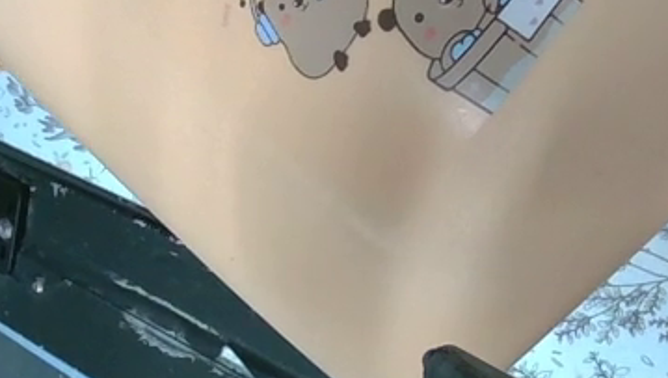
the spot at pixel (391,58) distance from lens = 20 cm
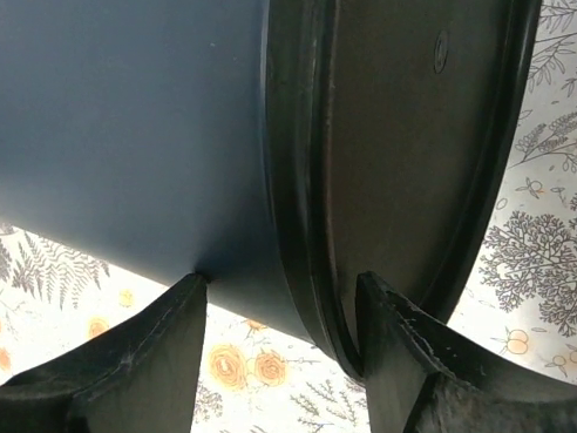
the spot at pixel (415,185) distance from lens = 17 cm
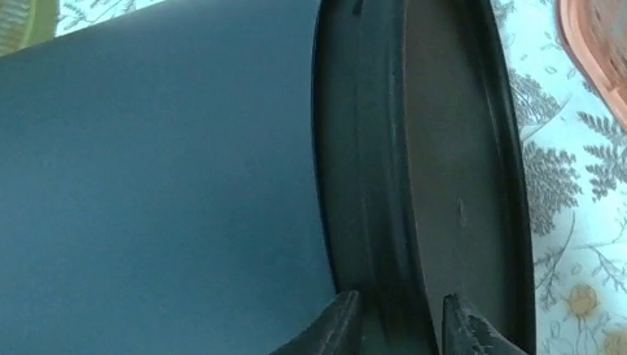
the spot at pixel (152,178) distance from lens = 16 cm
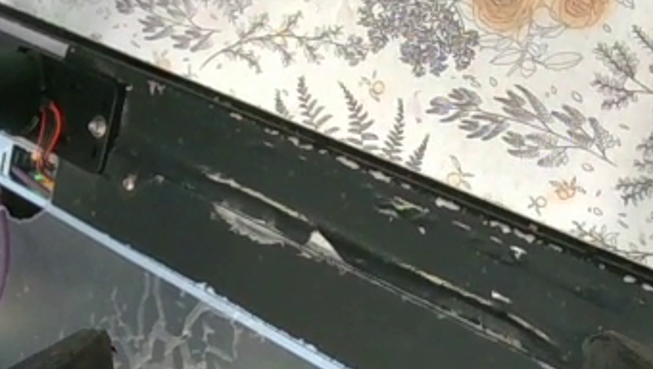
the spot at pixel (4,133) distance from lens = 69 cm
